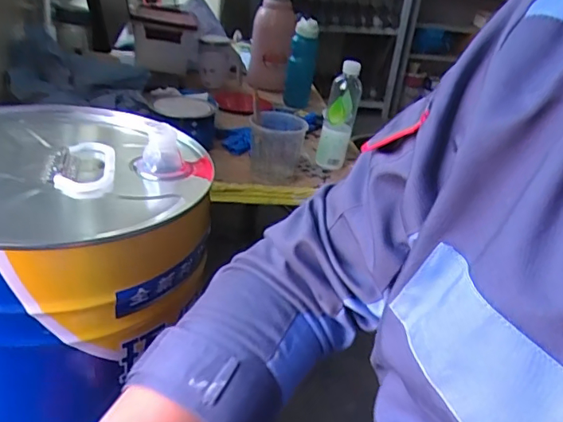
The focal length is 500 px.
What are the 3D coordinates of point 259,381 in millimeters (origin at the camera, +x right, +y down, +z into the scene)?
(-13, 104, 301)

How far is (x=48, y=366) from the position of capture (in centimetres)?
35.7

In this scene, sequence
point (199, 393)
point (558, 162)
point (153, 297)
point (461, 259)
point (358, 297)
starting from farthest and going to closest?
point (153, 297)
point (358, 297)
point (199, 393)
point (461, 259)
point (558, 162)

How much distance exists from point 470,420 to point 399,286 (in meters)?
0.073

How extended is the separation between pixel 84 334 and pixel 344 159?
731mm

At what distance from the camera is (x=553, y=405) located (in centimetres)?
20.7

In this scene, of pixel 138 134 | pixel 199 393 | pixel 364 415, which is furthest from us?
pixel 364 415

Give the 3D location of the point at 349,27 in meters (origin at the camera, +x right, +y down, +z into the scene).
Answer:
(0.383, -1.027, 2.766)

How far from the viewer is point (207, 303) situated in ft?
1.085

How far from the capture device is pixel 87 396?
38.9cm

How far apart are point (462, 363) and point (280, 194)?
27.79 inches

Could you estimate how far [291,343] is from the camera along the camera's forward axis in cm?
32.5

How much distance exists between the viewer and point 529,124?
0.707ft

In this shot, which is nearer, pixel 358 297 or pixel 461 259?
pixel 461 259

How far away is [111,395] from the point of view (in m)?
0.398

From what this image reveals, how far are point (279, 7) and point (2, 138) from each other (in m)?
1.030

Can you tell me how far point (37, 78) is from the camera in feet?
3.328

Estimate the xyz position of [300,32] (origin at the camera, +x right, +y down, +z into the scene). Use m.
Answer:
(0.046, -0.433, 1.198)

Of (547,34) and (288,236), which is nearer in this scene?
(547,34)

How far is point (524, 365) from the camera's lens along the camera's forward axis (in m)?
0.210

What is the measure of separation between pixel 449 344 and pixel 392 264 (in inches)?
2.85

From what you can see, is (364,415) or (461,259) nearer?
(461,259)

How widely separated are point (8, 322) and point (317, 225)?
213 mm
